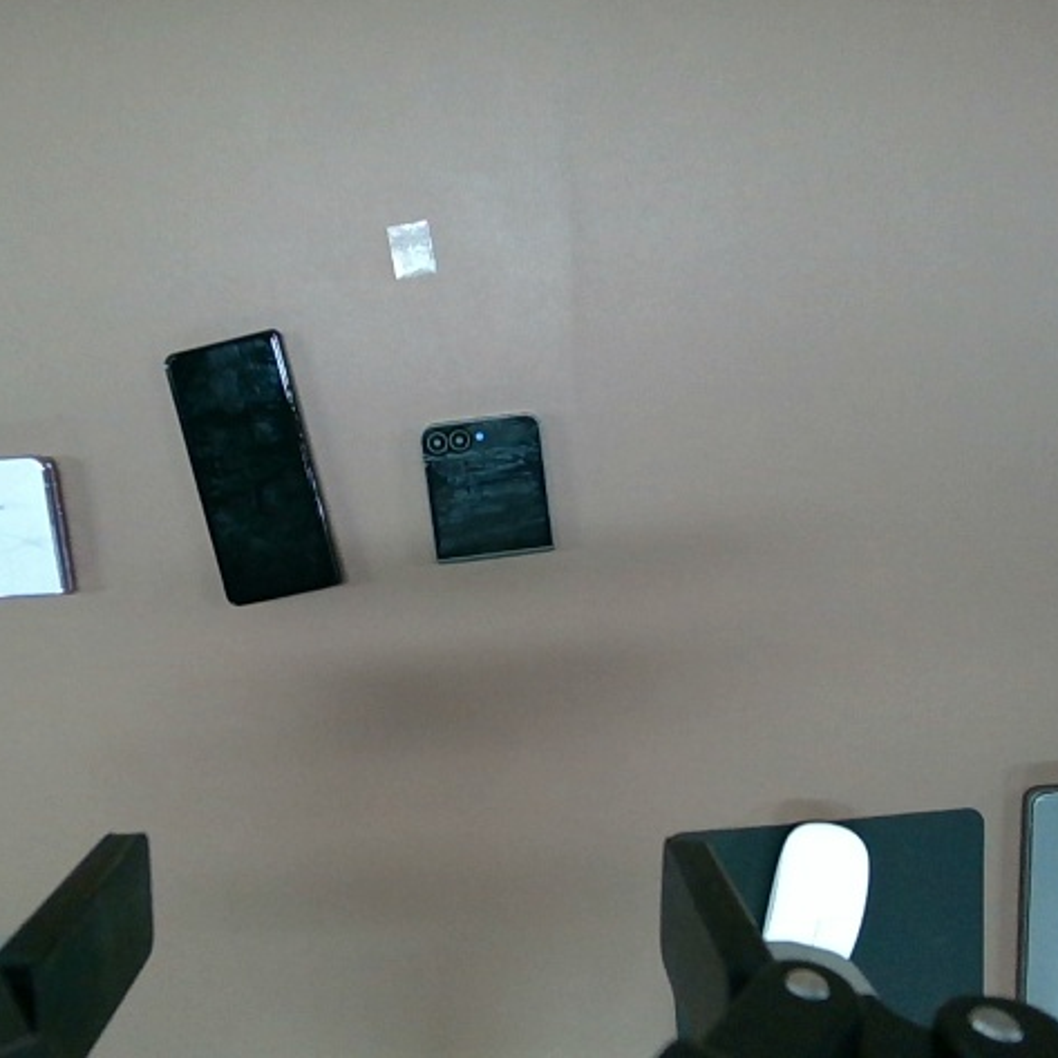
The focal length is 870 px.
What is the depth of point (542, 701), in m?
0.549
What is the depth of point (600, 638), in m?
0.542
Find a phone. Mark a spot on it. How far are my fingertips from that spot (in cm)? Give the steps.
Where the fingertips would meet: at (408, 858), depth ≈ 16.4 cm
Phone: at (235, 392), depth ≈ 51.4 cm
Forward = object depth - fingertip depth = 51.4 - 16.4 = 35.0 cm
Right of the fingertips ≈ -12.4 cm
Down from the fingertips ≈ -14.4 cm
Straight-line distance = sqrt(forward^2 + right^2 + down^2) = sqrt(35.0^2 + (-12.4)^2 + (-14.4)^2) = 39.8 cm
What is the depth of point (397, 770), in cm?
55.9
